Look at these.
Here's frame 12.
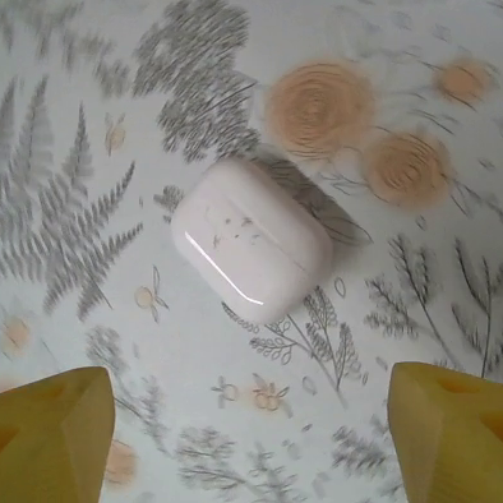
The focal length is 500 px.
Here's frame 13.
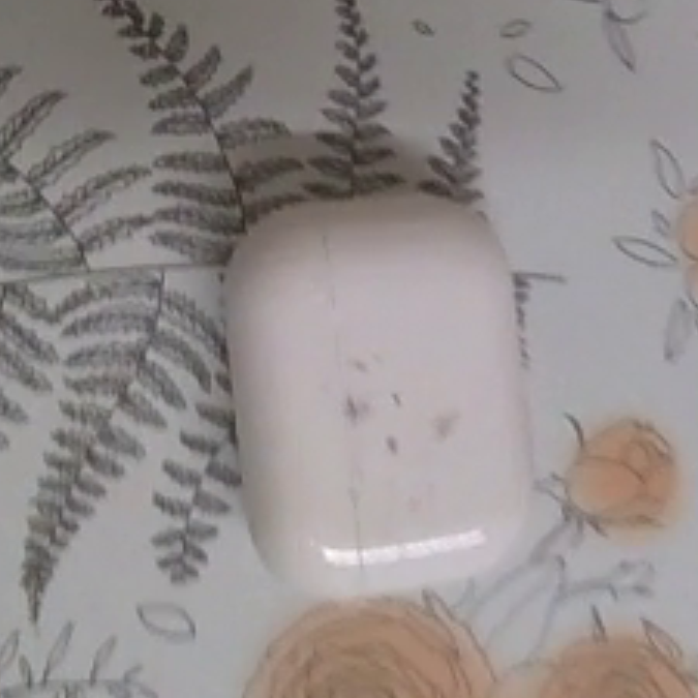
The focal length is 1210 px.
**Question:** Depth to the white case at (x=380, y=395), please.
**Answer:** 17.6 cm.

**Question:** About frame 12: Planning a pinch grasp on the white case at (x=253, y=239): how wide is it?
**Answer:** 5.7 cm.

